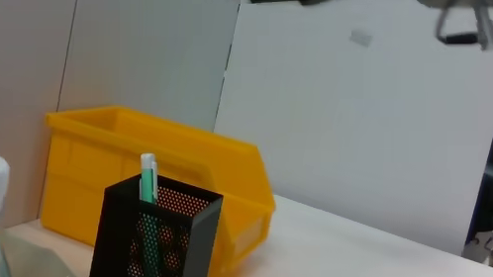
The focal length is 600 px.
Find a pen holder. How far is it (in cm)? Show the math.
Pixel: (154, 246)
Edges: (95, 243), (208, 264)
Span in the image = √((208 - 95)² + (264 - 243)²) = 115 px
Actual span ≈ 9.1 cm
Depth = focal length · actual span / span in the image = 600 · 9.1 / 115 = 47.5 cm
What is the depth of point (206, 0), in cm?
88.1
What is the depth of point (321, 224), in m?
0.84
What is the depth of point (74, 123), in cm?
59.4
